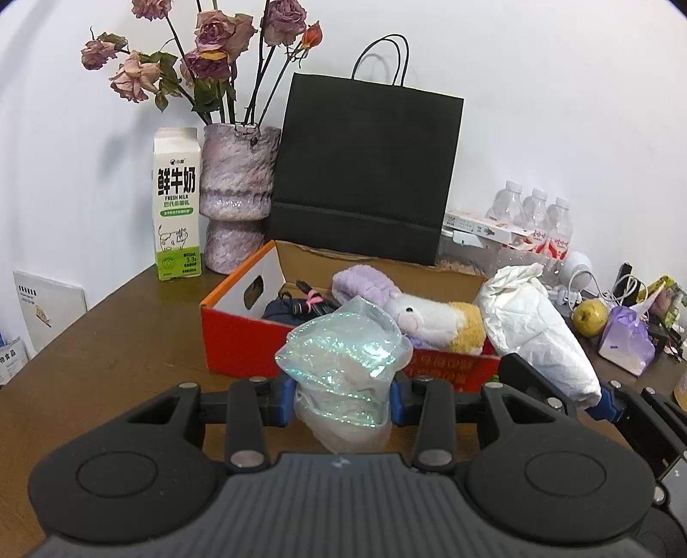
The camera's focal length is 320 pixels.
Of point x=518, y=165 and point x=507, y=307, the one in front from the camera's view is point x=507, y=307.
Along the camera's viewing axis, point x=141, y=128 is 51.0 cm out.
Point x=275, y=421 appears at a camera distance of 9.7 cm.
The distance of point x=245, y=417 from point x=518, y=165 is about 62.7 cm.
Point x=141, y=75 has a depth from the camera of 28.5 cm.
